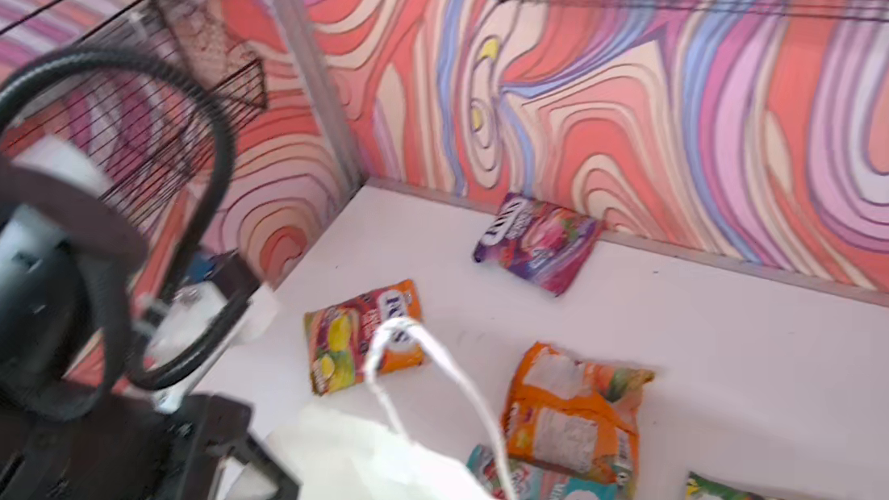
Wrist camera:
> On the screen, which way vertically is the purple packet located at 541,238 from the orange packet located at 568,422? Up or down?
Up.
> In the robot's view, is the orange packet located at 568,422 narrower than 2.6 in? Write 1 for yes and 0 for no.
0
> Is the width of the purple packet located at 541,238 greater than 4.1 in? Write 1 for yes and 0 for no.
1
